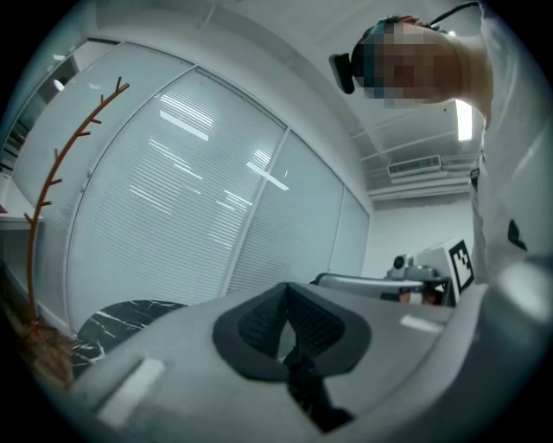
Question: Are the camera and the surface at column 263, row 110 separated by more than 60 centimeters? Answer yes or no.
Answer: yes

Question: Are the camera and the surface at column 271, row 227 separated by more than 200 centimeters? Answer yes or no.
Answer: no

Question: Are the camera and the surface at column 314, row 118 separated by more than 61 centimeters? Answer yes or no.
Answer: yes

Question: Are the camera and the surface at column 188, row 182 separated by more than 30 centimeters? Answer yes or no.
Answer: yes

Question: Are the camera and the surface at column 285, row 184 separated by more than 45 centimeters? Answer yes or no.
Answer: yes

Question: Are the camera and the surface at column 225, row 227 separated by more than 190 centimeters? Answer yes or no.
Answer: no

